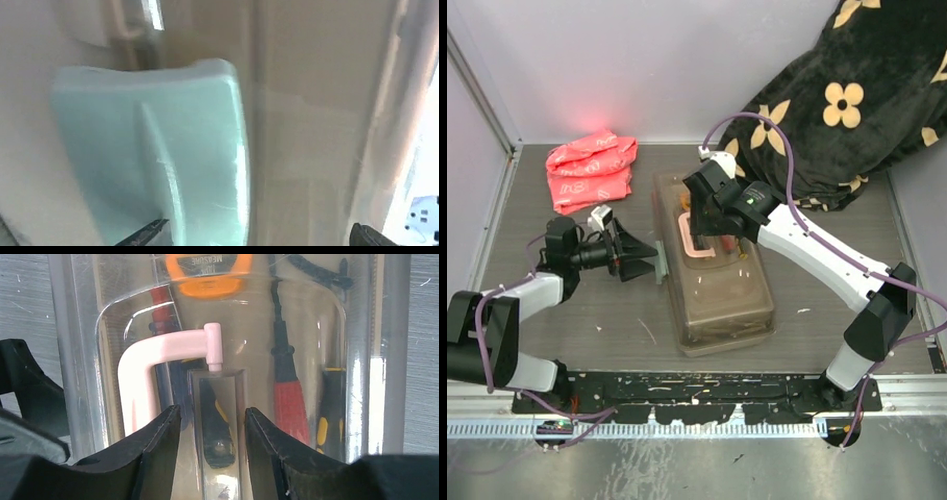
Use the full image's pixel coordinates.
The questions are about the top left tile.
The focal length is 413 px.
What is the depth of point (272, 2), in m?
0.122
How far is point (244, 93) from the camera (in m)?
0.141
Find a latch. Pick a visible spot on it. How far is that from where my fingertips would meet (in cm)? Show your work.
Where the fingertips would meet: pixel (260, 227), depth ≈ 14.9 cm
Latch: pixel (166, 163), depth ≈ 13.4 cm
Ahead = object depth - fingertip depth = 13.4 - 14.9 = -1.5 cm
Right of the fingertips ≈ -3.0 cm
Down from the fingertips ≈ -2.2 cm
Distance = √(ahead² + right² + down²) = √((-1.5)² + (-3.0)² + (-2.2)²) = 4.0 cm
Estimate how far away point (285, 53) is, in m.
0.133
